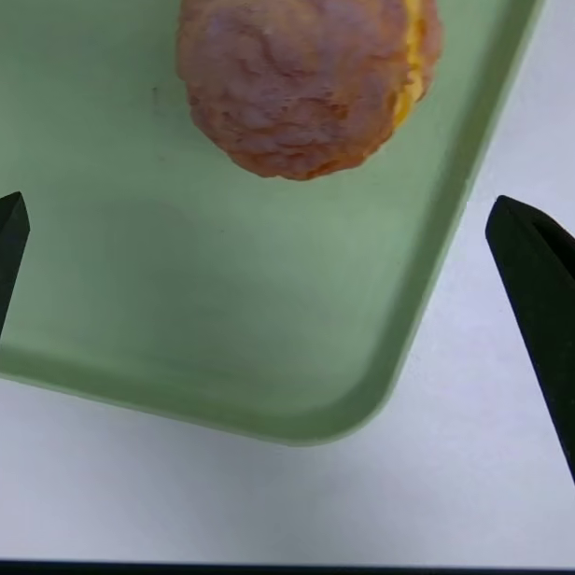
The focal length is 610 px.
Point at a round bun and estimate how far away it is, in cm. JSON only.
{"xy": [307, 30], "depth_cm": 14.1}
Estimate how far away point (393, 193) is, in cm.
21.2
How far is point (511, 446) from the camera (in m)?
0.24
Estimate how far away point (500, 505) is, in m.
0.25
